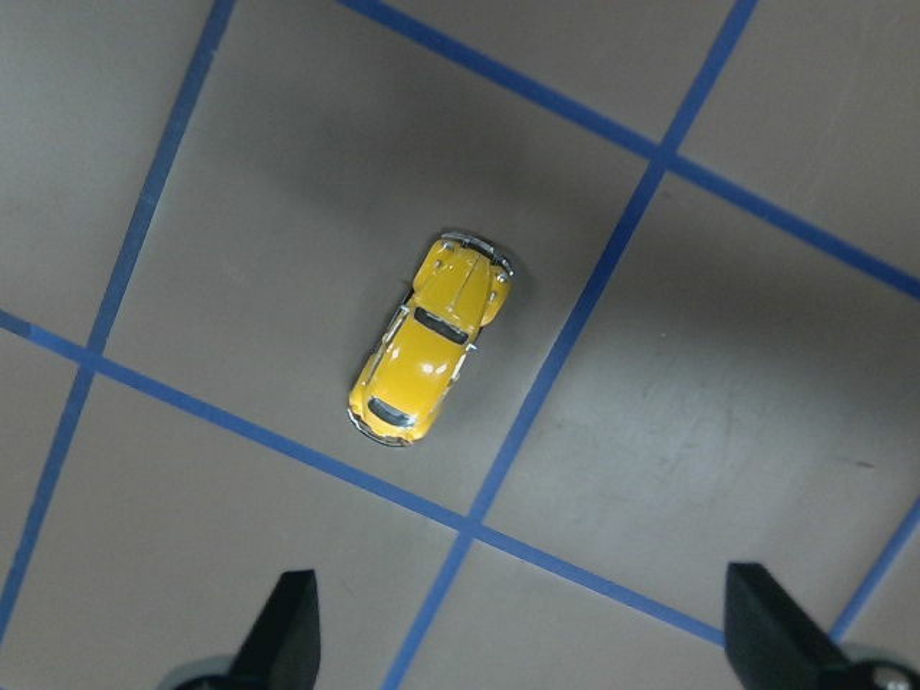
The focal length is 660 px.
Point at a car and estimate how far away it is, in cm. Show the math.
Pixel: (462, 283)
Edge pixels: (375, 439), (486, 241)
Size in pixels = √((486 − 375)² + (439 − 241)²) = 227 px
Physical size ≈ 12.6 cm
Depth = focal length × physical size ÷ size in pixels = 660 × 12.6 ÷ 227 = 36.6 cm
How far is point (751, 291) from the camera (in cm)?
37.2
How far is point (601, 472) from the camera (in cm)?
39.6
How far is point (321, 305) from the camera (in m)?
0.38
